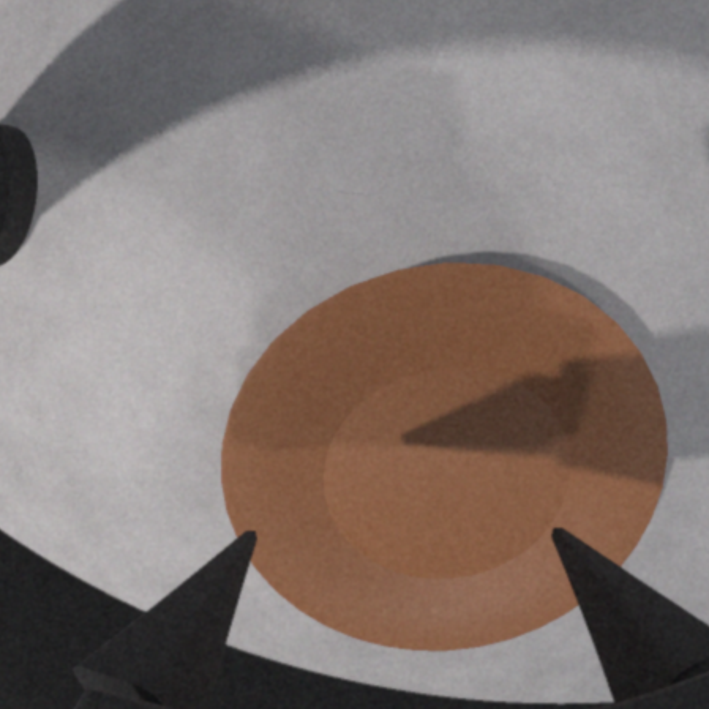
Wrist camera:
Input: In this picture, how far from the camera is the plate seen at column 442, row 453?
Options: 1.839 m | 0.196 m | 0.873 m | 0.414 m
Output: 0.196 m
Input: In this picture, how far from the camera is the surface at column 528, row 103?
Options: 0.154 m | 0.086 m | 0.276 m | 0.493 m
Output: 0.154 m
Input: In this picture, how far from the camera is the surface at column 371, row 578?
Options: 0.218 m | 0.536 m | 0.342 m | 0.139 m
Output: 0.218 m
Input: In this picture, how far from the camera is the surface at column 428, row 469?
Options: 0.199 m | 0.103 m
Output: 0.199 m
